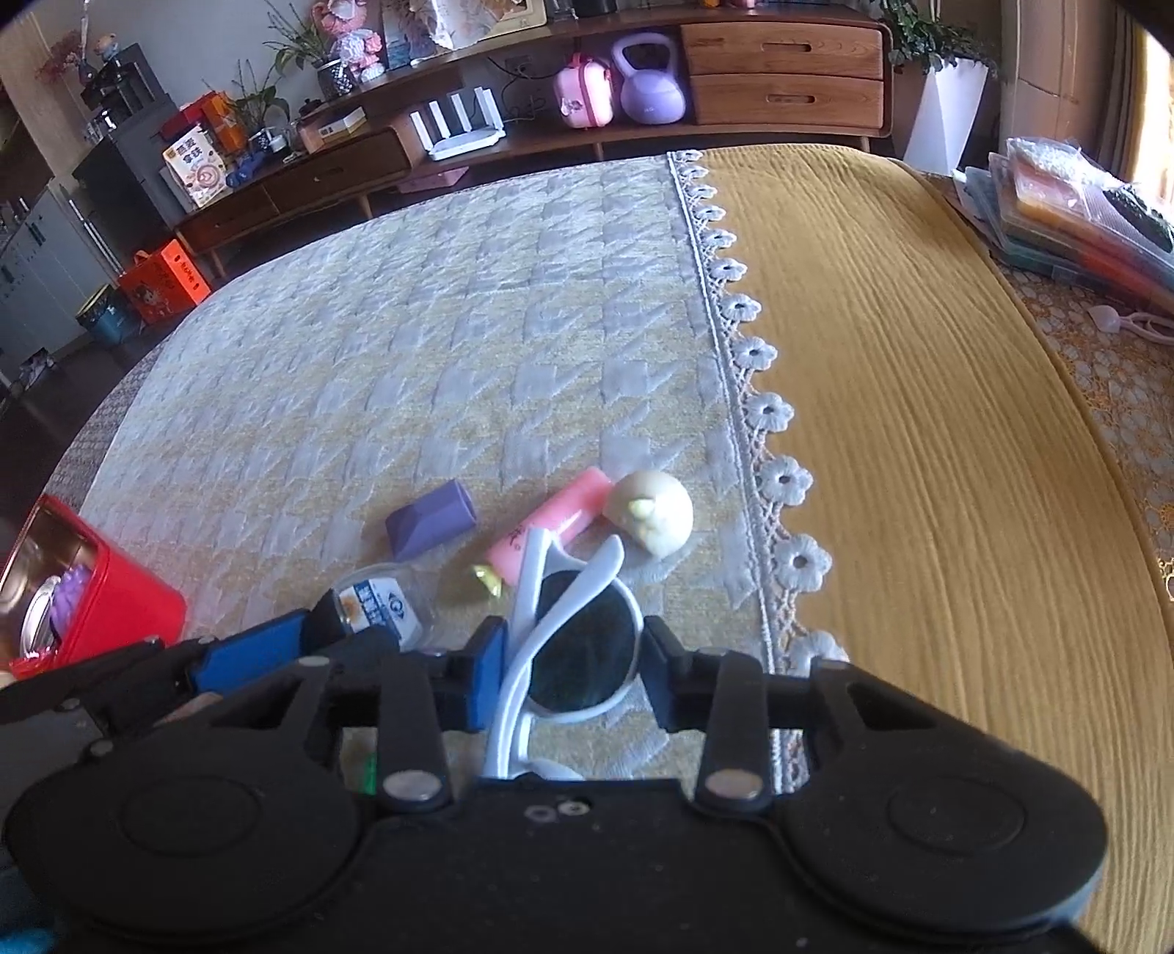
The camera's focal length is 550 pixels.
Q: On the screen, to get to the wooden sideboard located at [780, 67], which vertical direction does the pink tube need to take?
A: Up.
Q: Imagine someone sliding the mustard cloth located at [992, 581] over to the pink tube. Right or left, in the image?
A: Left.
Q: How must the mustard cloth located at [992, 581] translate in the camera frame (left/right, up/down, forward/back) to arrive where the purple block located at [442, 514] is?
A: Left by 20.0 centimeters, then up by 2.4 centimeters, then forward by 5.3 centimeters.
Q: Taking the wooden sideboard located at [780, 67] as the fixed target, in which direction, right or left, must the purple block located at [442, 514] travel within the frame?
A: Right.
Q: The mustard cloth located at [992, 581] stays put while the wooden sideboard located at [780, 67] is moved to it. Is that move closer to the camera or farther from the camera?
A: Closer.
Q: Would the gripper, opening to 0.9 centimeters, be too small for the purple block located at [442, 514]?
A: Yes.
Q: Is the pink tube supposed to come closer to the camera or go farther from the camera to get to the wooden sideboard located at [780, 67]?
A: Farther.
